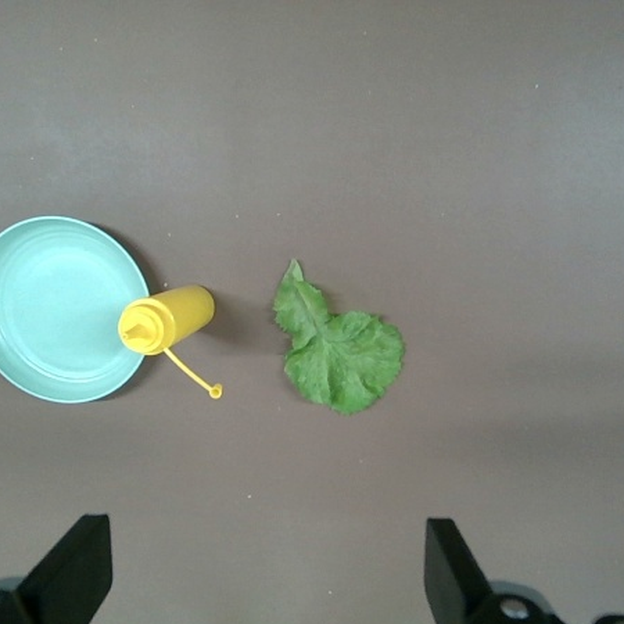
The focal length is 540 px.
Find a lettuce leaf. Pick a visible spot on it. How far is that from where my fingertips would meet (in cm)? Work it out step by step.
Where the fingertips would meet: pixel (273, 530), depth ≈ 16.4 cm
Lettuce leaf: pixel (337, 350), depth ≈ 56.2 cm
Forward = object depth - fingertip depth = 56.2 - 16.4 = 39.8 cm
Right of the fingertips ≈ 4.1 cm
Down from the fingertips ≈ -4.4 cm
Distance = √(forward² + right² + down²) = √(39.8² + 4.1² + (-4.4)²) = 40.3 cm
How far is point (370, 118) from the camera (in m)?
0.525
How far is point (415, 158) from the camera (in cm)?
53.0
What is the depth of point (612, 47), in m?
0.498
